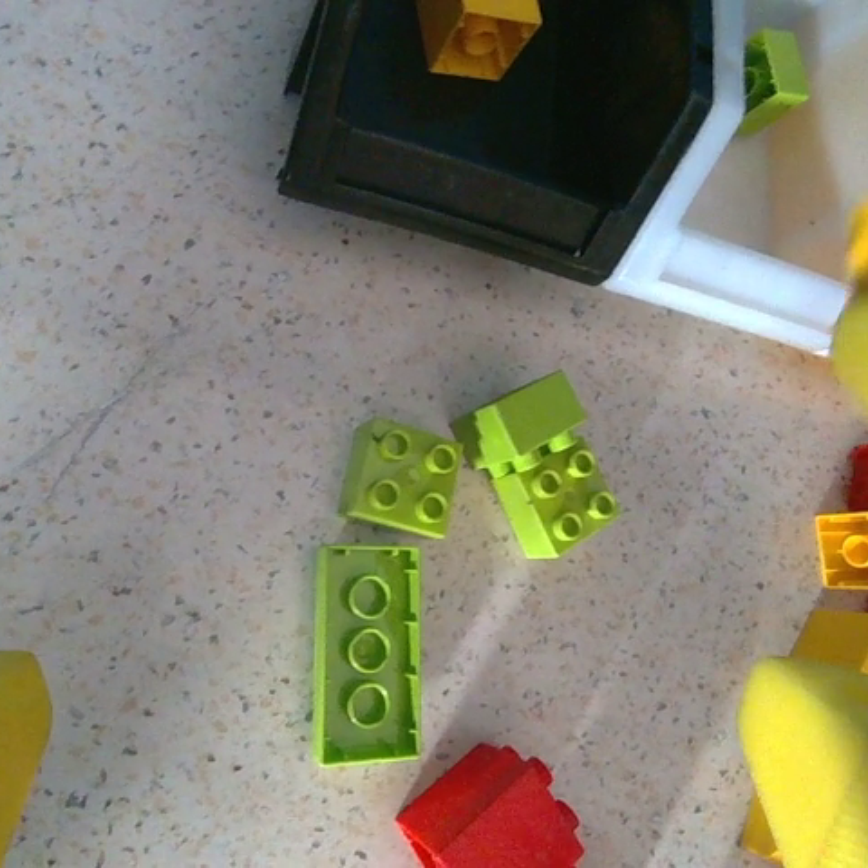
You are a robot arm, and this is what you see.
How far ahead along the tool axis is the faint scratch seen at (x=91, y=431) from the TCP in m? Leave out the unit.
0.117
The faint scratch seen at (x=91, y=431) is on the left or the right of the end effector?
left
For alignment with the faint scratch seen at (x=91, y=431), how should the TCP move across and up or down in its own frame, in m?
left 0.090, down 0.022
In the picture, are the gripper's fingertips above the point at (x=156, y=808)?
yes
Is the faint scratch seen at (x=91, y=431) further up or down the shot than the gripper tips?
up
